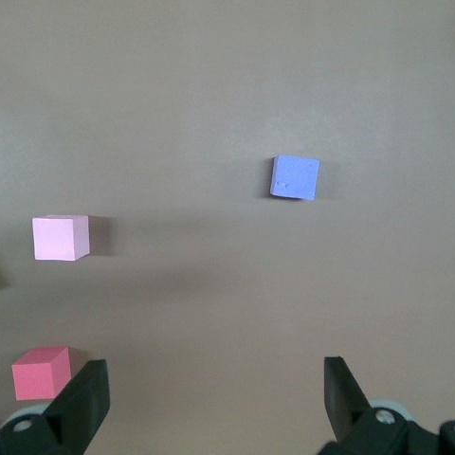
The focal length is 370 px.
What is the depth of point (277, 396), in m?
0.641
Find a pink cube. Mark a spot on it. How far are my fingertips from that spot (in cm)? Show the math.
Where the fingertips would meet: pixel (217, 362), depth ~ 16.4 cm
Pink cube: pixel (62, 239), depth ~ 53.6 cm
Ahead = object depth - fingertip depth = 53.6 - 16.4 = 37.2 cm
Right of the fingertips ~ -25.3 cm
Down from the fingertips ~ -4.5 cm
Straight-line distance = sqrt(ahead**2 + right**2 + down**2) = sqrt(37.2**2 + (-25.3)**2 + (-4.5)**2) = 45.2 cm
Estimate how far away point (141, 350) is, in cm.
62.5
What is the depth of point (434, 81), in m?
0.575
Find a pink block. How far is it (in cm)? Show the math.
Position in the image: (43, 372)
Opposite edges: (39, 348), (44, 398)
Size in pixels = sqrt((44 - 39)**2 + (398 - 348)**2) = 50 px
Actual size ~ 8.0 cm
Depth = focal length * actual size / size in pixels = 370 * 8.0 / 50 = 59.2 cm
